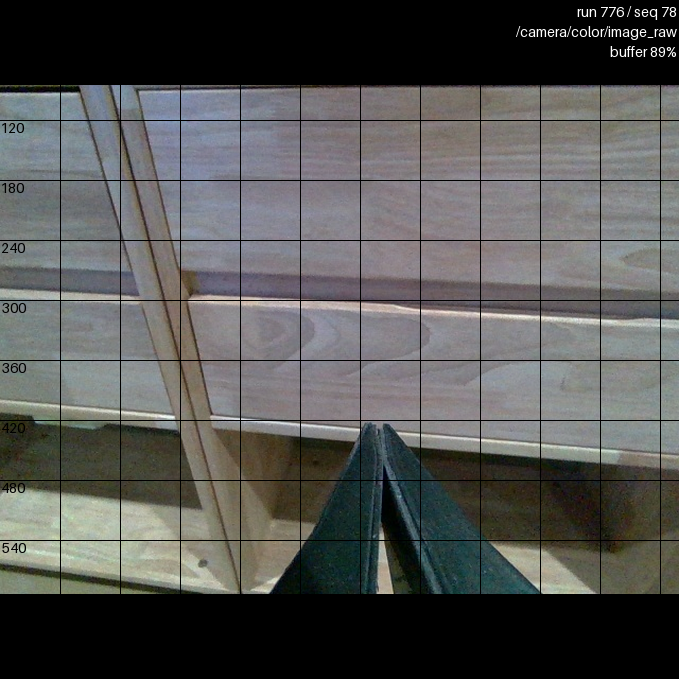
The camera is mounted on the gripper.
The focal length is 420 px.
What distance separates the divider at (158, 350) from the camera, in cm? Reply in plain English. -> It's roughly 40.9 centimetres from the lens.
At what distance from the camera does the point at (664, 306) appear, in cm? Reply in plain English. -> Approximately 33.4 centimetres.
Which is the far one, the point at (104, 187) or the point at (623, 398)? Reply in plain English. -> The point at (623, 398), I'd say.
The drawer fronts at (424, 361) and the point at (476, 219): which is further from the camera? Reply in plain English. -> The drawer fronts at (424, 361), I'd say.
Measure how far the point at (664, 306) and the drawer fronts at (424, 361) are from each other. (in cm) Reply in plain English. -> Somewhere around 19.5 centimetres.
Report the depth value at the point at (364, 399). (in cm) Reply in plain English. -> Depth: 41.7 centimetres.
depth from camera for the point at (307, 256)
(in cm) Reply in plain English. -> Looks like 34.0 centimetres.
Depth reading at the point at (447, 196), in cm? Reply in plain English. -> 30.0 centimetres, roughly.
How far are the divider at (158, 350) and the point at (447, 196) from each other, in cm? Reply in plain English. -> Roughly 29.7 centimetres in a straight line.
